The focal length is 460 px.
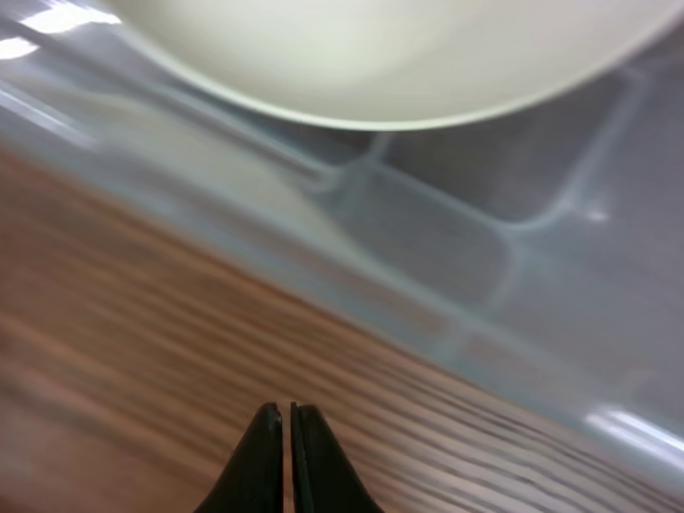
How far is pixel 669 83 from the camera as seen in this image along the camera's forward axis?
18.1cm

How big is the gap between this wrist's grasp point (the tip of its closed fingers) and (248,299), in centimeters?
11.9

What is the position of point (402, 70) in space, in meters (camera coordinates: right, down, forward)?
(0.022, -0.068, 0.172)

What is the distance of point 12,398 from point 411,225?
223 mm

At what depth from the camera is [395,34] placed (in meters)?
0.17

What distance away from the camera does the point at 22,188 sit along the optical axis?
201mm

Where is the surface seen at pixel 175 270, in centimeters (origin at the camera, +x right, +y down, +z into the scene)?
(-7.6, 0.6, 20.6)

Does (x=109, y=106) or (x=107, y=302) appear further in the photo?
(x=107, y=302)

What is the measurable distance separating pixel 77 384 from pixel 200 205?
0.12m

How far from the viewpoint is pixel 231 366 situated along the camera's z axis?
21.6 cm

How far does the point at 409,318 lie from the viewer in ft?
0.68

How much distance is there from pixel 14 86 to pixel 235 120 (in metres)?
0.10

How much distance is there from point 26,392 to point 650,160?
304mm

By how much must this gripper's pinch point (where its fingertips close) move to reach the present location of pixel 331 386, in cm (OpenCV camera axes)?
(0.4, 2.6, 12.1)

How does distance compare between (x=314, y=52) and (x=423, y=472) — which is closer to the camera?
(x=314, y=52)

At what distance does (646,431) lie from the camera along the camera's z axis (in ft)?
0.70

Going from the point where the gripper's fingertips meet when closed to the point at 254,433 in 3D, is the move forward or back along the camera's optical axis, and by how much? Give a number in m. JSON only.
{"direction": "back", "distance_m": 0.018}

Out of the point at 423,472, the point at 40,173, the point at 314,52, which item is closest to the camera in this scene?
the point at 314,52

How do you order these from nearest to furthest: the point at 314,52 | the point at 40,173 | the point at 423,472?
the point at 314,52, the point at 40,173, the point at 423,472

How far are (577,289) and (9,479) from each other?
30.5 centimetres

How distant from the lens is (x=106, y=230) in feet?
0.67

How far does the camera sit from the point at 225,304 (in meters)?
0.21

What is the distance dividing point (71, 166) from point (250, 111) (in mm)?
86

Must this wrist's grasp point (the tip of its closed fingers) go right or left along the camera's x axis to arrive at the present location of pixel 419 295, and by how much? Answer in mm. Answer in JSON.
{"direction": "right", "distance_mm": 42}

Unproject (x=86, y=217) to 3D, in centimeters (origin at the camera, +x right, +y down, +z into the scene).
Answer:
(-11.8, -1.8, 20.3)

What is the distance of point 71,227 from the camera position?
204 millimetres

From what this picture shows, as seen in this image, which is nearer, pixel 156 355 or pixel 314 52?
pixel 314 52
